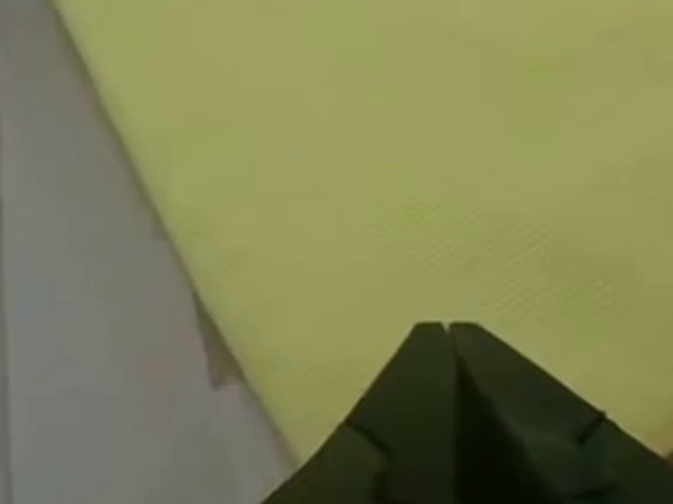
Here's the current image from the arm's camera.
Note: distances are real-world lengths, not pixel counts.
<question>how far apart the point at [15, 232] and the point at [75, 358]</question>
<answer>43mm.</answer>
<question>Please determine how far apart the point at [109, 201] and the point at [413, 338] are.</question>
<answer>124mm.</answer>
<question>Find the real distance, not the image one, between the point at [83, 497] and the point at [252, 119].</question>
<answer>99mm.</answer>
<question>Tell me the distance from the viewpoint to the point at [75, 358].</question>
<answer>177mm.</answer>
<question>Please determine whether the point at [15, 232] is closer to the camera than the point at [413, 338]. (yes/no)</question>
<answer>No.</answer>
